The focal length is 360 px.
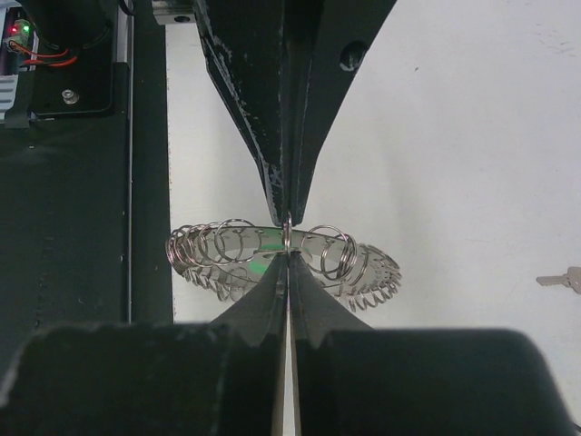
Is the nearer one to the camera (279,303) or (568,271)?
(279,303)

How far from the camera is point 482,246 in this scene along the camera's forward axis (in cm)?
32.4

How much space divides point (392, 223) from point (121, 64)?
0.309 meters

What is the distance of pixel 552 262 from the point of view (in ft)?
1.066

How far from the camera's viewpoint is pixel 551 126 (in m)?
0.383

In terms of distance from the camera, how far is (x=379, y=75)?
386mm

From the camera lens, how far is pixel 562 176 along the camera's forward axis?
361 mm

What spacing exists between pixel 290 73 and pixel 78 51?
339mm

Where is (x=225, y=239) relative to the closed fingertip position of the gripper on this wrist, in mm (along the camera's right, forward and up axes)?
(-30, 20, 10)

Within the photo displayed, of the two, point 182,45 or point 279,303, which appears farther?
point 182,45

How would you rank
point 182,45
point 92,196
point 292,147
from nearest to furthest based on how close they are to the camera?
point 292,147 < point 92,196 < point 182,45

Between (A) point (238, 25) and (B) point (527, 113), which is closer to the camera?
(A) point (238, 25)

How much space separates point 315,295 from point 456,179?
0.299 m

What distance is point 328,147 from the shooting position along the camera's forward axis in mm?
346

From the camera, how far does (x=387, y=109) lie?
370mm

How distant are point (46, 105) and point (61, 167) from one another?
0.215 ft

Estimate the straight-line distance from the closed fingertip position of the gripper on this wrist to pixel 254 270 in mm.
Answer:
33

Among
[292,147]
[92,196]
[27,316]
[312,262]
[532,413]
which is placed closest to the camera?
[532,413]

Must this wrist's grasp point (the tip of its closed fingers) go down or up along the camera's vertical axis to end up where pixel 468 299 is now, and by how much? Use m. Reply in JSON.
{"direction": "down", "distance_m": 0.049}

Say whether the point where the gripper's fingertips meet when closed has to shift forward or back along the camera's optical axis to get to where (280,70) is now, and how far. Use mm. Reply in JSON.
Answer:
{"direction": "back", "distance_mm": 48}

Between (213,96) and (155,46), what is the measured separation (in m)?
0.093

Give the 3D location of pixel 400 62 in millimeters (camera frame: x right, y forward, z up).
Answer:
(123, 396, 180)

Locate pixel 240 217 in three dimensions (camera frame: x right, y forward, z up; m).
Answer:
(-0.045, 0.311, 0.004)

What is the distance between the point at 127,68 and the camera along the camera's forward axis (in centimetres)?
35.3

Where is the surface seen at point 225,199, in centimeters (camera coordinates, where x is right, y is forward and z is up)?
(-5.9, 31.7, 2.1)

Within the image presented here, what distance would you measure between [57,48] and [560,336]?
0.533m

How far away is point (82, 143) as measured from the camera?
319 millimetres
